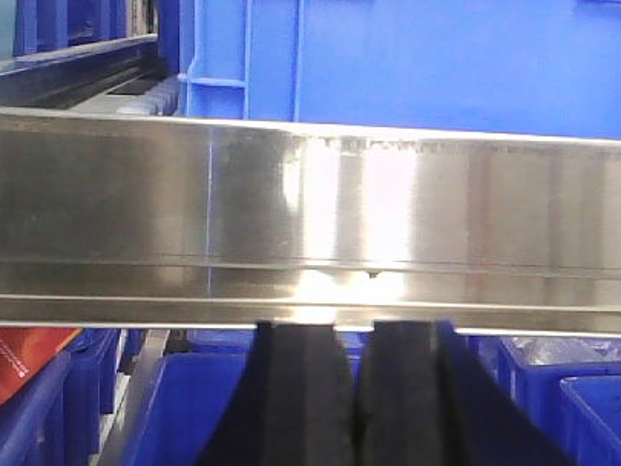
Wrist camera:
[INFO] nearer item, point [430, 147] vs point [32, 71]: point [430, 147]
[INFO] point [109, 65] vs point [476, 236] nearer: point [476, 236]
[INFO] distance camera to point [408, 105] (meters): 0.401
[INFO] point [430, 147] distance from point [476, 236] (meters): 0.049
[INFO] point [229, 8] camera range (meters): 0.379
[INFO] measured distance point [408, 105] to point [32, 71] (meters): 0.269
